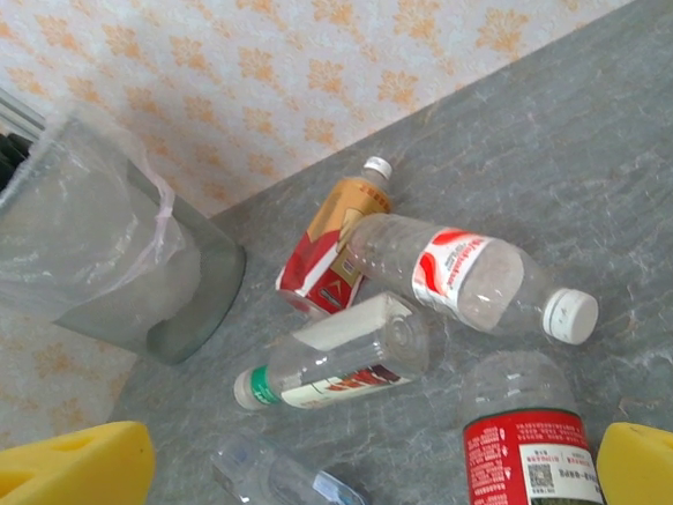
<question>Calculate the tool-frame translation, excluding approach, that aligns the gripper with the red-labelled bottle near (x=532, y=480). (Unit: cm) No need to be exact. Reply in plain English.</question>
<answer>To center the red-labelled bottle near (x=532, y=480) on the tool axis, the gripper moves 8 cm right and 11 cm down.</answer>
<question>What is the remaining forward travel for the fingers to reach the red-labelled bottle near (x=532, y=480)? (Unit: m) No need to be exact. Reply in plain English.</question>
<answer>The forward offset of the red-labelled bottle near (x=532, y=480) from the gripper's fingertips along the tool axis is 0.08 m.</answer>
